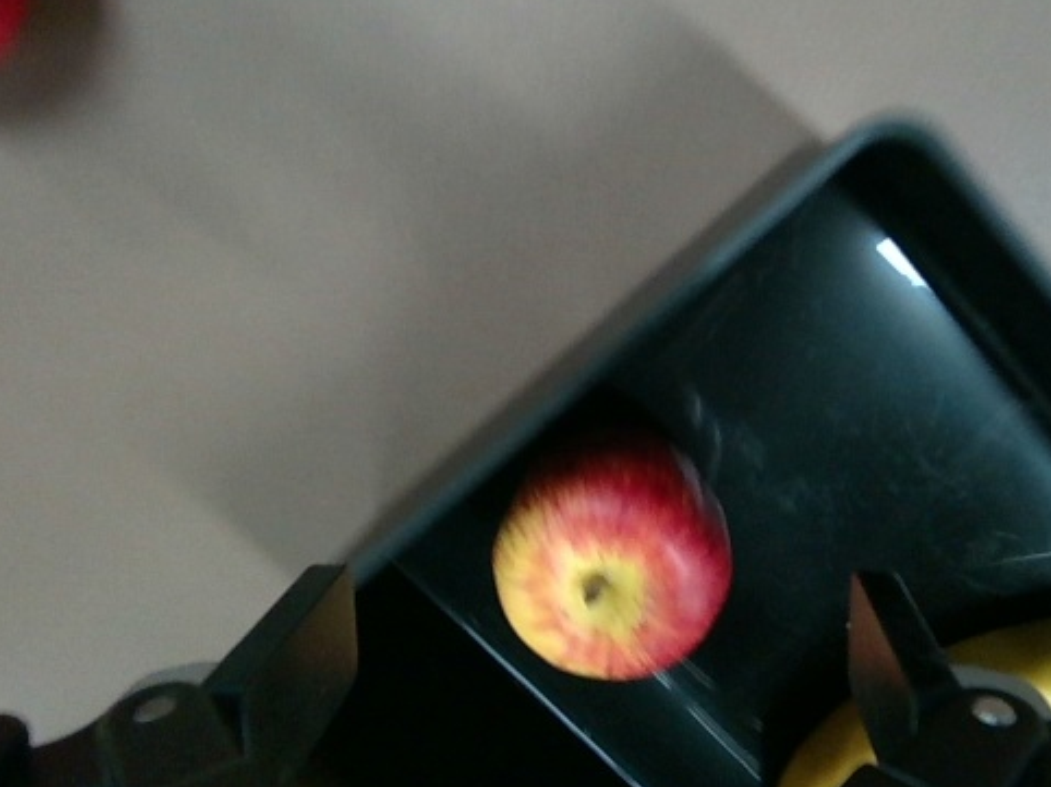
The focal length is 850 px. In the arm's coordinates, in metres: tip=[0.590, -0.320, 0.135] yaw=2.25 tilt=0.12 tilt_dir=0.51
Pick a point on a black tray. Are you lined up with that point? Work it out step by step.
Black tray: at (888, 395)
Spot straight below the gripper: (625, 443)
Error right in the image ≈ 0.090 m
Error up in the image ≈ -0.002 m
Image right, in the arm's axes = (cos(yaw), sin(yaw)) = (cos(2.25), sin(2.25)) = (-0.628, 0.778)
Image up, in the arm's axes = (-sin(yaw), cos(yaw)) = (-0.778, -0.628)
Move = error right × image right + error up × image up = 0.090 × (-0.628, 0.778) + (-0.002) × (-0.778, -0.628) = (-0.055, 0.071) m
New position = tip + move = (0.590, -0.320) + (-0.055, 0.071) = (0.535, -0.249) m
Distance to move = √((-0.055)² + 0.071²) = 0.090 m
Lined up (within 0.02 m)? 0.090 ≥ 0.02, so no
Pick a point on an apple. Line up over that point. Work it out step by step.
Apple: at (611, 550)
Spot straight below the gripper: (625, 443)
Error right in the image ≈ -0.003 m
Error up in the image ≈ -0.025 m
Image right, in the arm's axes = (cos(yaw), sin(yaw)) = (cos(2.25), sin(2.25)) = (-0.628, 0.778)
Image up, in the arm's axes = (-sin(yaw), cos(yaw)) = (-0.778, -0.628)
Move = error right × image right + error up × image up = -0.003 × (-0.628, 0.778) + (-0.025) × (-0.778, -0.628) = (0.021, 0.013) m
New position = tip + move = (0.590, -0.320) + (0.021, 0.013) = (0.611, -0.307) m
Distance to move = √(0.021² + 0.013²) = 0.025 m
Lined up before the move (within 0.02 m)? 0.025 ≥ 0.02, so no
